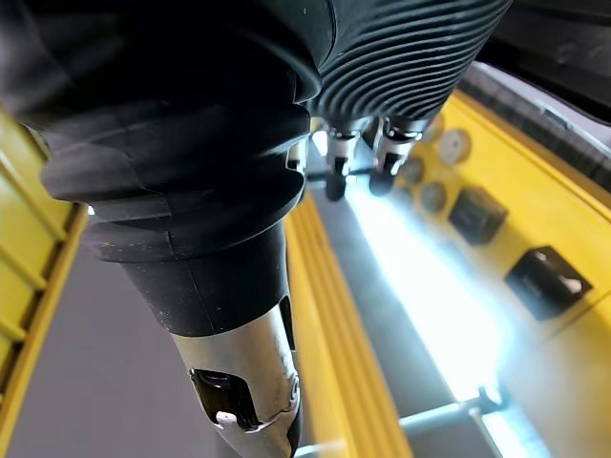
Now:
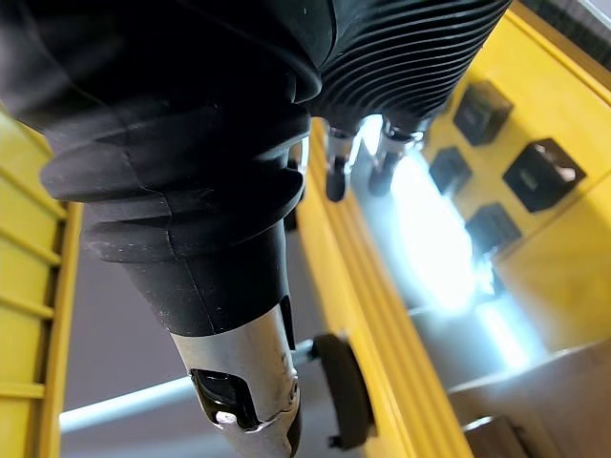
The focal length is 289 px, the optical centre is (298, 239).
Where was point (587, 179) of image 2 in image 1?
[594, 292]
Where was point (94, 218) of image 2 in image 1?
on the gripper
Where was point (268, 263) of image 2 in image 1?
on the gripper
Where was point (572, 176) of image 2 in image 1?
[578, 288]
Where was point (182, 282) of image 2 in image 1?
on the gripper
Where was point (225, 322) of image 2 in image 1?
on the gripper
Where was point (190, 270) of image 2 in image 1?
on the gripper
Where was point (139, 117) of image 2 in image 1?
on the gripper
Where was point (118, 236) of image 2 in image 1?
on the gripper
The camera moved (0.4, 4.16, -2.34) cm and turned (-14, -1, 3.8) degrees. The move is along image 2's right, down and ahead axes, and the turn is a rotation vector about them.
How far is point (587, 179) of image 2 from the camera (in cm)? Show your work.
Match in image 1: (594, 292)
Lens distortion: small
Without the rotation = (594, 292) rotated by (14, 1, -3.8) degrees = (603, 201)
Disparity in y = 201 - 179 = 22 px
Pixels from centre = 201 - 239 = -38 px
Depth = (focal length × move down - pixels from centre × move ahead) / disparity = (289 × 4.16 - (-38) × (-2.34)) / 22 = (1202.24 - 88.92) / 22 = 1113.32 / 22 = 50.6 cm
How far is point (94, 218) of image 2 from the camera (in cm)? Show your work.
Match in image 1: it moves with the camera, so can't triangulate
Depth ≈ 6.3 cm
